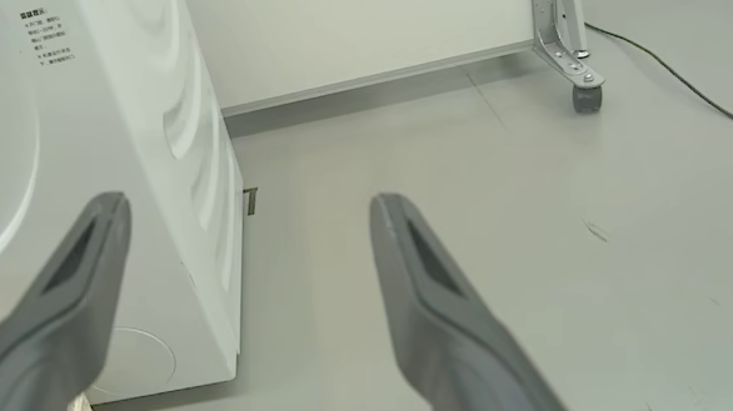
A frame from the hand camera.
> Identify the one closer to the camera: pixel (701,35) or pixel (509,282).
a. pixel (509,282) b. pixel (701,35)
a
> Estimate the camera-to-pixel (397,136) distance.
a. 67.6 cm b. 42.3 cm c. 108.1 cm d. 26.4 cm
c
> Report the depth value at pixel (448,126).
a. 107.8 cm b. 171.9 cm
a
